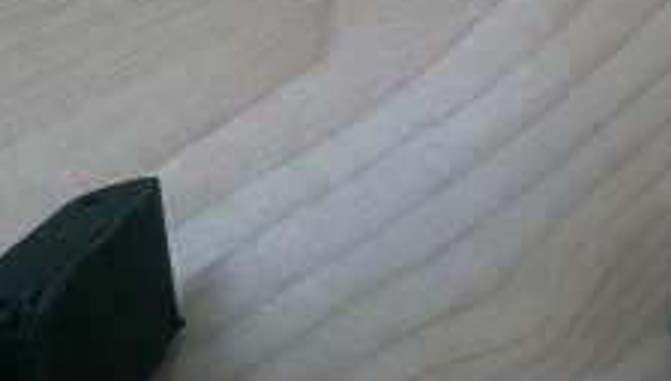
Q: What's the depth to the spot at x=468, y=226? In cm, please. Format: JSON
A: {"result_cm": 11.6}
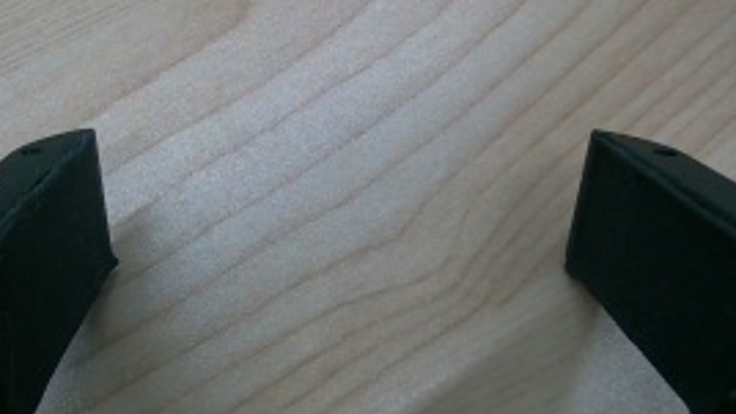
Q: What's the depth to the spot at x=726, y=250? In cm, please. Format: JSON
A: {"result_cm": 7.4}
